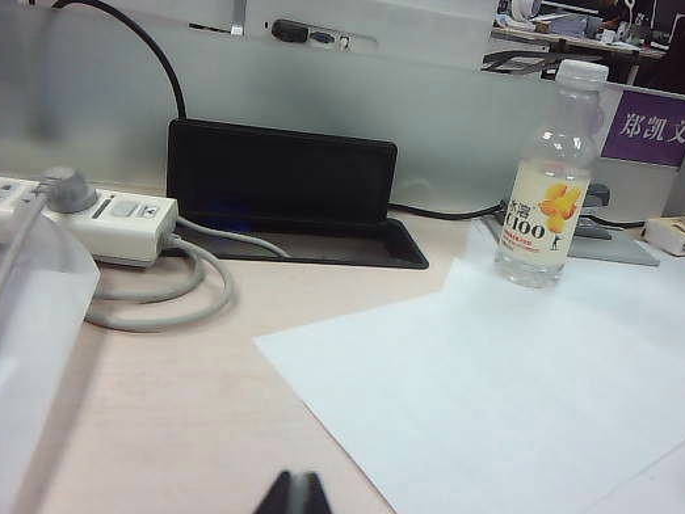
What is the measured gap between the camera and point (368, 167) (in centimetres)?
62.9

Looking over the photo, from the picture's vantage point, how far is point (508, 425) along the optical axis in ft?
1.265

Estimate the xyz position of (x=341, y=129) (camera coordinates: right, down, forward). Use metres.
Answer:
(-0.001, -0.140, 0.646)

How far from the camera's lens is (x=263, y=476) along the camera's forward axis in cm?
32.0

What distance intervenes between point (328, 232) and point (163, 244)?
185mm

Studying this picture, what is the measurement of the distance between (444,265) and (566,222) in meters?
0.121

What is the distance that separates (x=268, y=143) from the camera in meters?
0.596

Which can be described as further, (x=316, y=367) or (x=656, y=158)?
(x=656, y=158)

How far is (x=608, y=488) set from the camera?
34.9cm

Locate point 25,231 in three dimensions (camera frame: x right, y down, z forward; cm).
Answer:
(-21.2, -1.7, 40.6)

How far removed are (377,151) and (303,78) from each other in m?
0.107

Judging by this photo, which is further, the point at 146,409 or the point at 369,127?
the point at 369,127

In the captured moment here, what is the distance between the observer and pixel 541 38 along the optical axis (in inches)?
143.39

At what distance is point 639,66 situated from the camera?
3.617 metres

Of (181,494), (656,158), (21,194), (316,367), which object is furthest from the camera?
(656,158)

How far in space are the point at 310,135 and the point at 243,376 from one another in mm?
298

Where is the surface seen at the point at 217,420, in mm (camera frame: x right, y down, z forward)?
(-73, 95, 352)

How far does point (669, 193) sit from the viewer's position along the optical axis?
0.761 meters

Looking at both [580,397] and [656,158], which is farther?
[656,158]

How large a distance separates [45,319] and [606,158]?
0.635 metres

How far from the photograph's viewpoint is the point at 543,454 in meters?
0.366

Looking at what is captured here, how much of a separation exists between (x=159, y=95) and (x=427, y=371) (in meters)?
0.383

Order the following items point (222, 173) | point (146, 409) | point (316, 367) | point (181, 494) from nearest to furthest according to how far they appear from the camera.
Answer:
point (181, 494) < point (146, 409) < point (316, 367) < point (222, 173)
